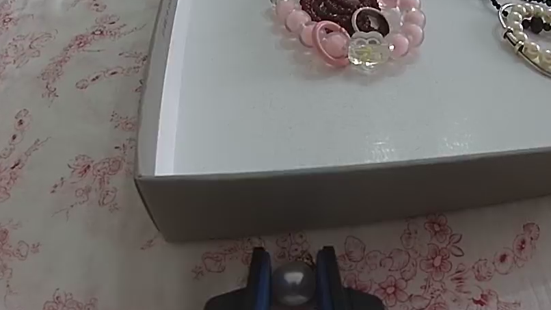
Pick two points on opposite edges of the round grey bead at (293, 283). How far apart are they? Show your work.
Actual size ≈ 1.3 cm
Edge pixels: (293, 261), (293, 306)
Size in pixels = 306 - 261 = 45 px
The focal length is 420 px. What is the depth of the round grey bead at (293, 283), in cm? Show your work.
Depth = focal length * actual size / size in pixels = 420 * 1.3 / 45 = 12.1 cm
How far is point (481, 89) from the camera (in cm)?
18.4
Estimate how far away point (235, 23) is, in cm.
21.2
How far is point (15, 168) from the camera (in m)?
0.15
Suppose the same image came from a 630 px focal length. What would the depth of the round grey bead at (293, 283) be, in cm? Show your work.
Depth = focal length * actual size / size in pixels = 630 * 1.3 / 45 = 18.2 cm
